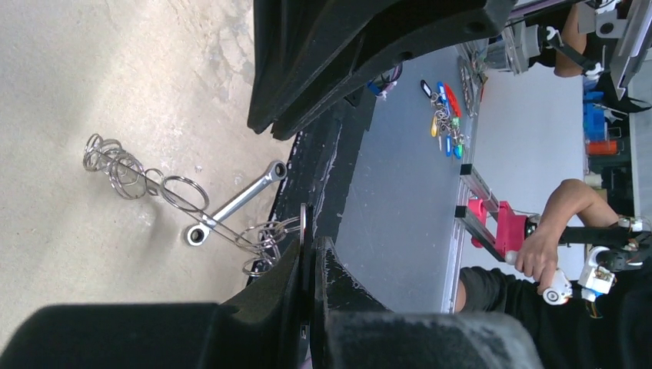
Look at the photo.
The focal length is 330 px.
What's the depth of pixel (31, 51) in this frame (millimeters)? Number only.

222

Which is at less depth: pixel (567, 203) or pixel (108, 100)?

pixel (108, 100)

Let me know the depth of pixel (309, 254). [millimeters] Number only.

123

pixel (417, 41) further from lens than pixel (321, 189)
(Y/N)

N

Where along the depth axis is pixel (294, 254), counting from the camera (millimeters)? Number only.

119

